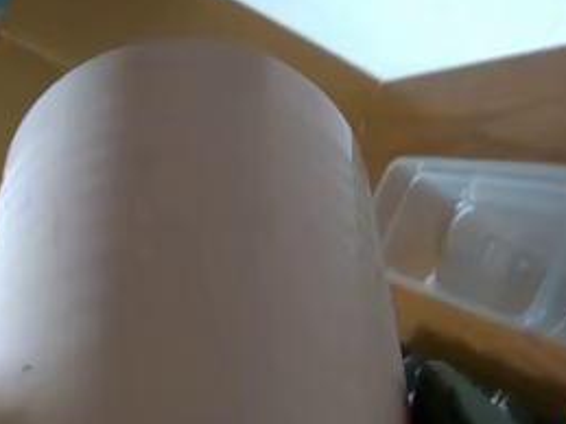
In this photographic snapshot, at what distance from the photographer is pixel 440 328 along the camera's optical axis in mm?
806

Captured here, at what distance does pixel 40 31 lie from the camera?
1031mm

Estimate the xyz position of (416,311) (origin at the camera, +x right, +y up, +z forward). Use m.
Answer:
(0.150, -0.114, 0.856)

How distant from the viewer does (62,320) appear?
0.276 ft

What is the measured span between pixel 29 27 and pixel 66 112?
1.013m

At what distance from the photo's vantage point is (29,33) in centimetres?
102.6

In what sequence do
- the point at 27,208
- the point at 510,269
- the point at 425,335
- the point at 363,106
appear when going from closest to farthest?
the point at 27,208 → the point at 510,269 → the point at 425,335 → the point at 363,106

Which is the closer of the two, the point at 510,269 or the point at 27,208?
the point at 27,208

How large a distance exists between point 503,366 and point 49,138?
0.654 meters

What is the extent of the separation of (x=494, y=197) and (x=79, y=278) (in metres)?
0.755

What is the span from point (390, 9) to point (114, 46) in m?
0.423

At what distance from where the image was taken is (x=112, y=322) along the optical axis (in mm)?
82

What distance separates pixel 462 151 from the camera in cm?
91.4

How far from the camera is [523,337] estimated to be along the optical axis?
0.693 meters

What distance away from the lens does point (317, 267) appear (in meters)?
0.095

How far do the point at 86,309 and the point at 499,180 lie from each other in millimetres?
671

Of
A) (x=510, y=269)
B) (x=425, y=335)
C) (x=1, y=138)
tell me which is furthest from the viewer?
(x=1, y=138)

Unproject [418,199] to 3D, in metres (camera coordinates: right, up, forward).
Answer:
(0.154, 0.015, 0.851)

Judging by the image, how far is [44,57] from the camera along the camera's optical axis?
1.037m

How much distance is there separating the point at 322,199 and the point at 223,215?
0.018 metres

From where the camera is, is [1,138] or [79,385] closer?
[79,385]

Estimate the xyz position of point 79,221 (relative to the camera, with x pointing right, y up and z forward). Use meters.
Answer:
(-0.027, -0.001, 0.092)
